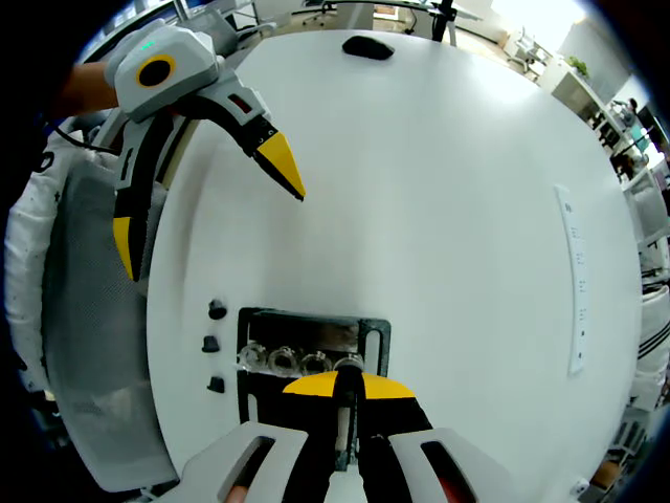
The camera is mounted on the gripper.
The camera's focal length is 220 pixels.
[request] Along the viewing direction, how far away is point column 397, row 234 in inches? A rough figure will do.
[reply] 8 inches
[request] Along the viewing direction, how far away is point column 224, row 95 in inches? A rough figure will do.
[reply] 4 inches
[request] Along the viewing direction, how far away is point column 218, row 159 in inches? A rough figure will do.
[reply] 9 inches
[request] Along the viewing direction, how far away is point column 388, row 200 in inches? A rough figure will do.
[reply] 8 inches
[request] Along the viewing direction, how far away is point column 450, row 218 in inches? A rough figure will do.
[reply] 8 inches
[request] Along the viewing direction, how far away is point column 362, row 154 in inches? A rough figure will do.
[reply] 9 inches
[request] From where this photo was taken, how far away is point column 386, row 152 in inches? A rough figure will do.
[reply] 9 inches
